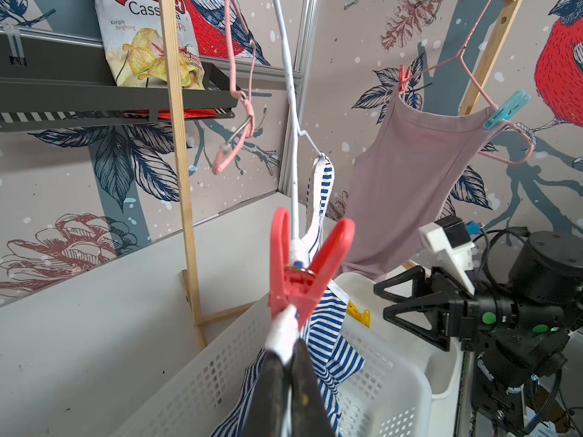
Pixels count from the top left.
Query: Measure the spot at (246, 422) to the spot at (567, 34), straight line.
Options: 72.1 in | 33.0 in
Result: 33.0 in
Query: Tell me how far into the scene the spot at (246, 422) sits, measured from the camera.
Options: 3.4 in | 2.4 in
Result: 2.4 in
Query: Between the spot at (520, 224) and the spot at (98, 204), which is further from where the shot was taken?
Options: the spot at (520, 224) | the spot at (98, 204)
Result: the spot at (520, 224)
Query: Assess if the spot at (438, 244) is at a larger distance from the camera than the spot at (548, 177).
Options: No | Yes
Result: No
